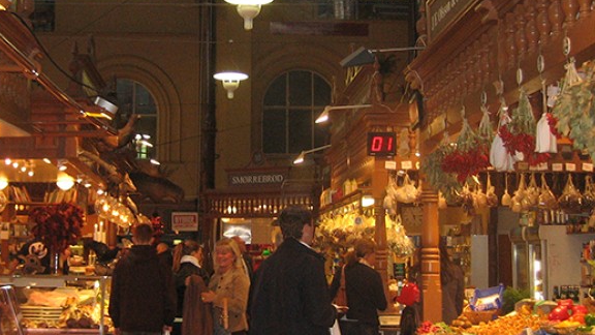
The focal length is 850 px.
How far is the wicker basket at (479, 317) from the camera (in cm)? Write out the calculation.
Edge pixels: (464, 315), (498, 314)
Actual span ≈ 29.7 cm
Span in the image = √((498 - 464)² + (315 - 314)²) = 34 px
Depth = focal length · actual span / span in the image = 850 · 29.7 / 34 = 742.5 cm
